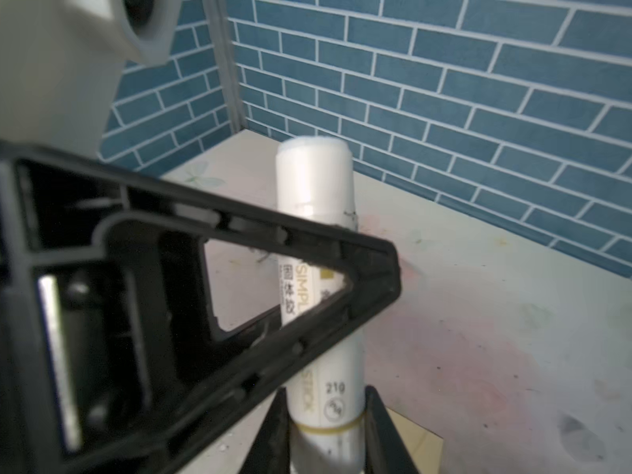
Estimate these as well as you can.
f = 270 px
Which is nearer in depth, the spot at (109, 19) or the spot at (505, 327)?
The spot at (109, 19)
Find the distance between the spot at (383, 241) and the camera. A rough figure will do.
Approximately 3 inches
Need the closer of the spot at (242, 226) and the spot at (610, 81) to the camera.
The spot at (242, 226)
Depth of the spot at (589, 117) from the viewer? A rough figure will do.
Approximately 14 inches
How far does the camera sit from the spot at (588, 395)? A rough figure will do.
Approximately 12 inches
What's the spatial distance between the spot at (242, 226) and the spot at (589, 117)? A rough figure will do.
Approximately 21 inches
